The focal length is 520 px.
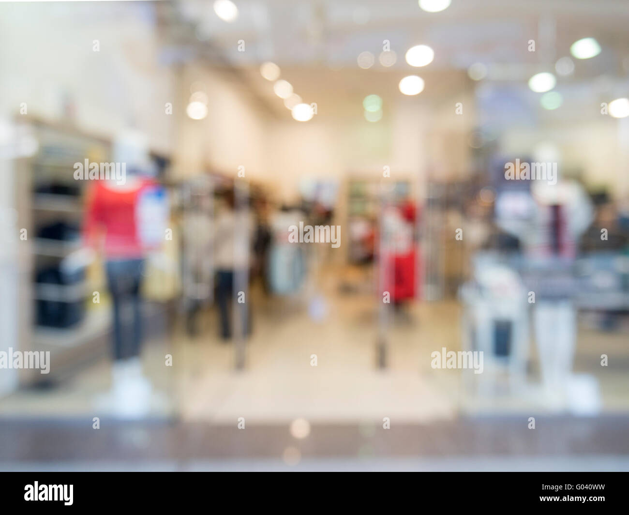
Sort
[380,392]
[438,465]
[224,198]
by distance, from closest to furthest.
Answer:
1. [438,465]
2. [380,392]
3. [224,198]

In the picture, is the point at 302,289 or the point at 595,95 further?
the point at 302,289

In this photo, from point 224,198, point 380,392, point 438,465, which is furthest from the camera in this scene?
point 224,198

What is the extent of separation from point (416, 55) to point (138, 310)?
2.85 metres

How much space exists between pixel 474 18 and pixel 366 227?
190cm

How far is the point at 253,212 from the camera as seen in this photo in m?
4.54

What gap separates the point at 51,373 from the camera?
12.3ft

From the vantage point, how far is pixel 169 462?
2.70m

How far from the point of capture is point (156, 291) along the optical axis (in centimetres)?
397

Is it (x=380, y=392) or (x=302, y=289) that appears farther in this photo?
(x=302, y=289)

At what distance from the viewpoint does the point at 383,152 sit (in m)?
5.12

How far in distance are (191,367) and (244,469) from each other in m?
1.59

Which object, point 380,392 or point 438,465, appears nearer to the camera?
point 438,465

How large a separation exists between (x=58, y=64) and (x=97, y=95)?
40 cm

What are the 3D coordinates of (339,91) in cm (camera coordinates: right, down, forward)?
(22, -146, 458)

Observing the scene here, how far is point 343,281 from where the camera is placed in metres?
4.76

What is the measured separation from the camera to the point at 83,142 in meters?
4.12

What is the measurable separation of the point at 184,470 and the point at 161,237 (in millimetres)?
1716

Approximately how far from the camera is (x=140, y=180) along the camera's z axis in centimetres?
356

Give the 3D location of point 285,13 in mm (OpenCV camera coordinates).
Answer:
(-231, -1920, 4098)

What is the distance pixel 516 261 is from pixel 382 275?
132cm

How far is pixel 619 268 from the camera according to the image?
14.6ft

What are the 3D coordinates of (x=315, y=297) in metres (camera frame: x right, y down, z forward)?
(0.01, 0.40, 5.21)
